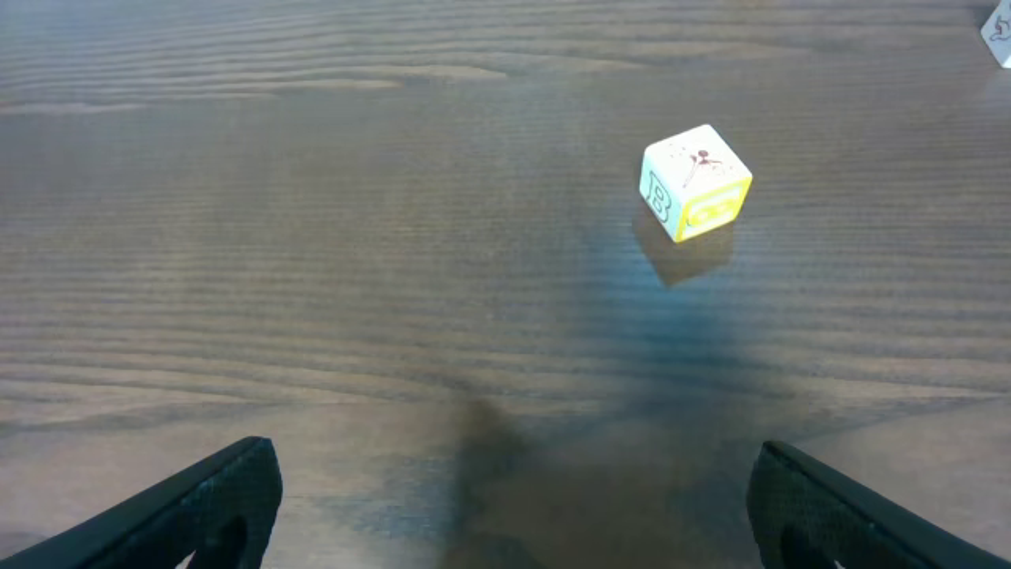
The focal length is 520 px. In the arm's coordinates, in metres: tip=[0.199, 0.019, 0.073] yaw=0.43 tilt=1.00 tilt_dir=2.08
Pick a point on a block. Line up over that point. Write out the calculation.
Block: pixel (697, 176)
Going straight down, the gripper lands at: (536, 521)
Error right in the image ≈ 0.066 m
Error up in the image ≈ 0.116 m
Image right, in the arm's axes = (cos(yaw), sin(yaw)) = (cos(0.43), sin(0.43)) = (0.909, 0.417)
Image up, in the arm's axes = (-sin(yaw), cos(yaw)) = (-0.417, 0.909)
Move = error right × image right + error up × image up = 0.066 × (0.909, 0.417) + 0.116 × (-0.417, 0.909) = (0.012, 0.133) m
Goal = tip + move = (0.199, 0.019) + (0.012, 0.133) = (0.211, 0.152) m
Distance to move = √(0.012² + 0.133²) = 0.134 m
Lined up to begin with (within 0.02 m)? 0.134 ≥ 0.02, so no
